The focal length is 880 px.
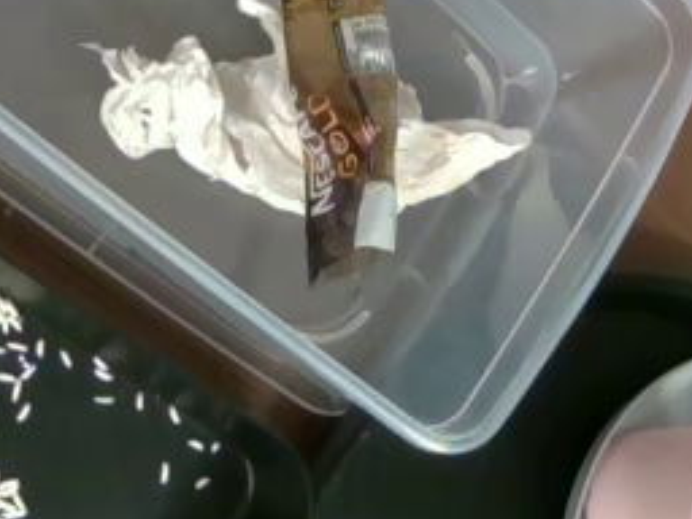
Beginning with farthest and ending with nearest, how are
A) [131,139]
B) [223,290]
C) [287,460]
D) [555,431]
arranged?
[555,431], [287,460], [131,139], [223,290]

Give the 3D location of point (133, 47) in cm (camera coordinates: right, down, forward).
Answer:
(-7.8, -7.9, 32.6)

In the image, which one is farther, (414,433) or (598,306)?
(598,306)

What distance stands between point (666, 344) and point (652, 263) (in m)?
0.038

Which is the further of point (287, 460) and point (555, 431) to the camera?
point (555, 431)

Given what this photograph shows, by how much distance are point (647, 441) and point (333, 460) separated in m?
0.125

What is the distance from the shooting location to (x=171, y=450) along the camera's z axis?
0.322m

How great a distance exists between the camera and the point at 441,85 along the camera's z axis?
0.368m

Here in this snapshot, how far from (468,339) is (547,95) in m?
0.135

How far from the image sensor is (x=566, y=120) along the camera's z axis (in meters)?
0.351

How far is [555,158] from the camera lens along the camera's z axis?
13.43 inches

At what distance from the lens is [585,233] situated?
27.8 cm

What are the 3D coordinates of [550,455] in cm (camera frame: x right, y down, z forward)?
(8.8, 8.4, 37.7)

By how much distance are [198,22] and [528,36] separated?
0.141 meters

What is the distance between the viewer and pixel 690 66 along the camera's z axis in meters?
0.290

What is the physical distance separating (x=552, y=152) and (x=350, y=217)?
10.9cm

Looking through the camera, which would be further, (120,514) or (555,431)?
(555,431)

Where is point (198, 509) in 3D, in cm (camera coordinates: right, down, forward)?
(-5.2, 9.0, 32.4)

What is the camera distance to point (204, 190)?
329 millimetres

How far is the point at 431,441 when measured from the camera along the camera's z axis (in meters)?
0.248

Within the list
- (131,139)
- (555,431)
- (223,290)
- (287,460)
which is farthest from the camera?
(555,431)

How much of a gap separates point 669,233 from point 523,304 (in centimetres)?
17.0

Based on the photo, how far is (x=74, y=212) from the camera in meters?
0.314
